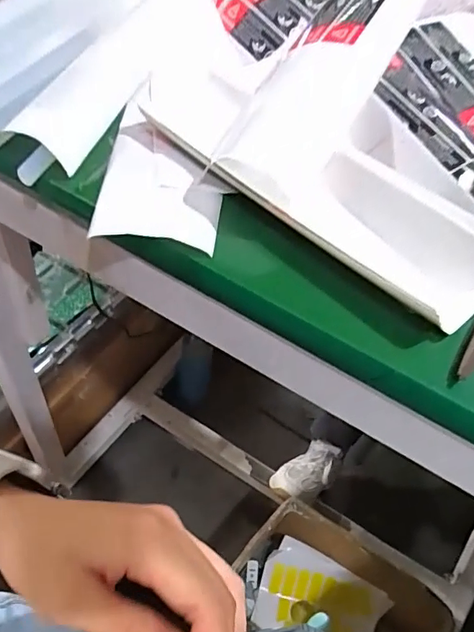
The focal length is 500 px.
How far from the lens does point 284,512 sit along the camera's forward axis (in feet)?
2.693

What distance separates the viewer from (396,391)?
281mm

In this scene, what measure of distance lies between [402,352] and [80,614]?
0.689 feet

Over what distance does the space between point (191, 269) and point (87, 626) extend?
0.214 metres

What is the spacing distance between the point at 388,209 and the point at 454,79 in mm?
165

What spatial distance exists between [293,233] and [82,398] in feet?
2.304

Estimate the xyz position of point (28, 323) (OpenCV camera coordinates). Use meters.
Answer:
(-0.259, 0.020, 0.607)

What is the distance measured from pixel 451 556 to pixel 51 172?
3.302ft

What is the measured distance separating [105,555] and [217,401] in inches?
43.07

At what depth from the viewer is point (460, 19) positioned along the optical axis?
1.658ft

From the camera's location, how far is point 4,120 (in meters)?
0.376

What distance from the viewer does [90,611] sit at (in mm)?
169

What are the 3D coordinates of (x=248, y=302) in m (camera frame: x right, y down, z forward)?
(0.004, 0.000, 0.312)

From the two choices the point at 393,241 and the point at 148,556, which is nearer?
the point at 148,556

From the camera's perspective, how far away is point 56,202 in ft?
1.188

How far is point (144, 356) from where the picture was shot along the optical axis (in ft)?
3.617

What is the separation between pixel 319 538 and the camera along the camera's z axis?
0.818m

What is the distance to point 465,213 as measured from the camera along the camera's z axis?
0.325 meters

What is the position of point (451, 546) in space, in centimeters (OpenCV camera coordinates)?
(43.7, 48.2, 97.2)
